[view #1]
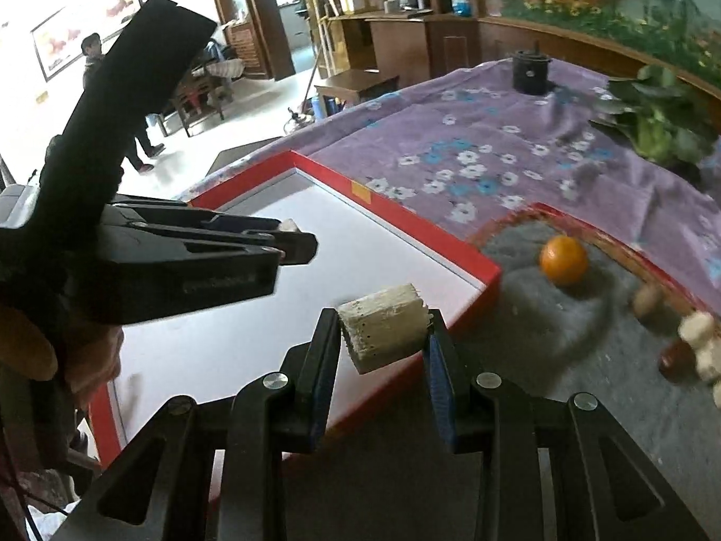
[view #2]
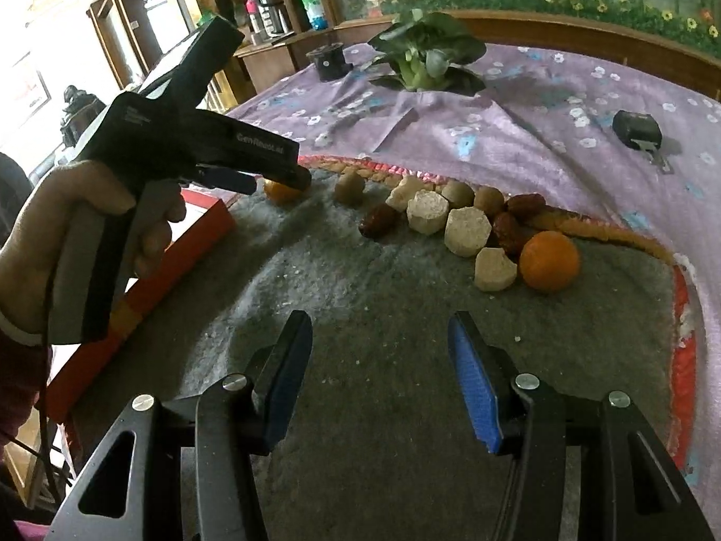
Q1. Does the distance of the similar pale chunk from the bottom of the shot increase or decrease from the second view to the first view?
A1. decrease

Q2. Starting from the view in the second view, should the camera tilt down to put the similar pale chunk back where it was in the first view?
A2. no

